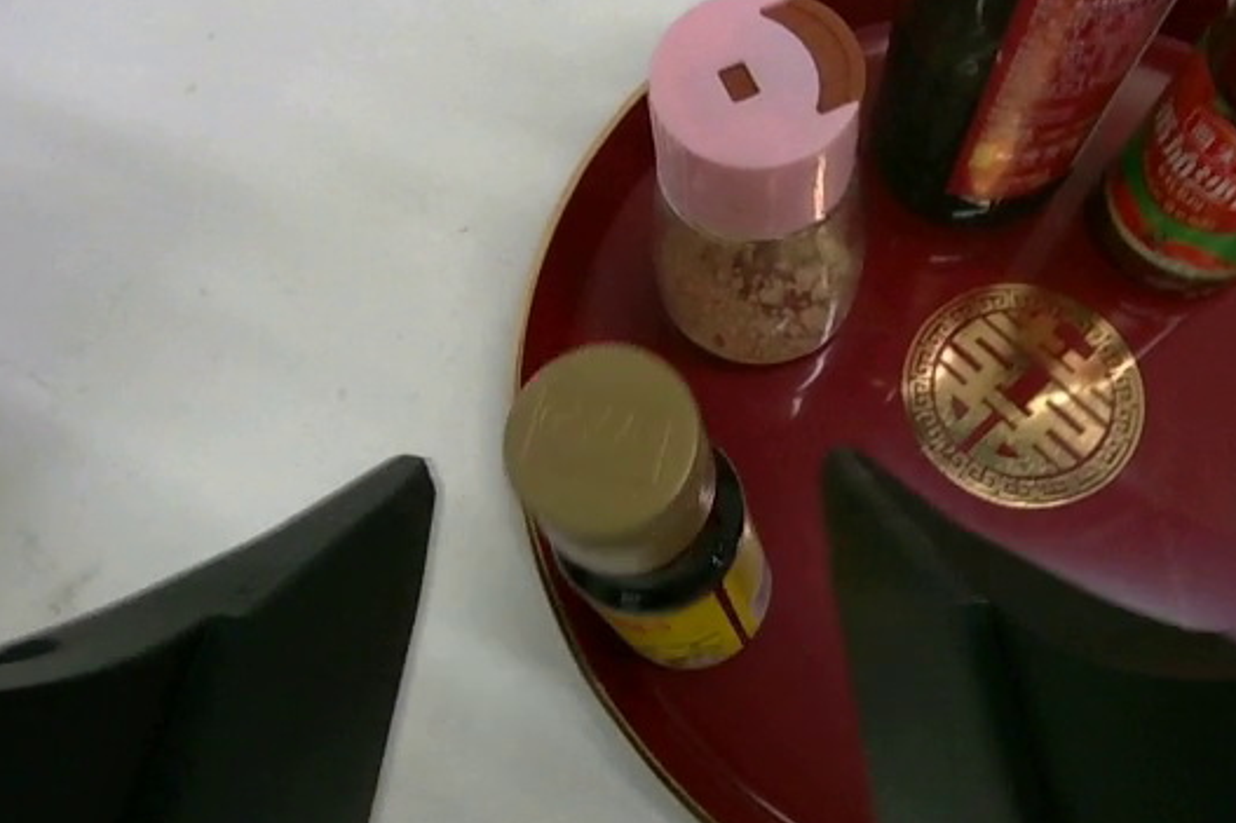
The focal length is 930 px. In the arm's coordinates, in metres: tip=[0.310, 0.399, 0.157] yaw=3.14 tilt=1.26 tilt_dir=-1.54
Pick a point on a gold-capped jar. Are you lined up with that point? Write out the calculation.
Gold-capped jar: pixel (618, 474)
Where the gripper would land, going straight down: (626, 474)
Error right in the image: about -0.002 m
Error up in the image: about 0.000 m
Image right, in the arm's axes = (cos(yaw), sin(yaw)) = (cos(3.14), sin(3.14)) = (-1.000, 0.002)
Image up, in the arm's axes = (-sin(yaw), cos(yaw)) = (-0.002, -1.000)
Move = error right * image right + error up * image up = -0.002 * (-1.000, 0.002) + 0.000 * (-0.002, -1.000) = (0.002, 0.000) m
Goal = tip + move = (0.310, 0.399) + (0.002, 0.000) = (0.312, 0.399) m
Distance to move = sqrt(0.002^2 + 0.000^2) = 0.002 m
Lined up (within 0.02 m)? 0.002 < 0.02, so yes
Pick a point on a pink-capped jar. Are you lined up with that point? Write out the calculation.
Pink-capped jar: pixel (758, 69)
Where the gripper would land, going straight down: (626, 474)
Error right in the image: about 0.026 m
Error up in the image: about 0.092 m
Image right, in the arm's axes = (cos(yaw), sin(yaw)) = (cos(3.14), sin(3.14)) = (-1.000, 0.002)
Image up, in the arm's axes = (-sin(yaw), cos(yaw)) = (-0.002, -1.000)
Move = error right * image right + error up * image up = 0.026 * (-1.000, 0.002) + 0.092 * (-0.002, -1.000) = (-0.026, -0.092) m
Goal = tip + move = (0.310, 0.399) + (-0.026, -0.092) = (0.284, 0.307) m
Distance to move = sqrt((-0.026)^2 + (-0.092)^2) = 0.096 m
Lined up (within 0.02 m)? 0.096 >= 0.02, so no
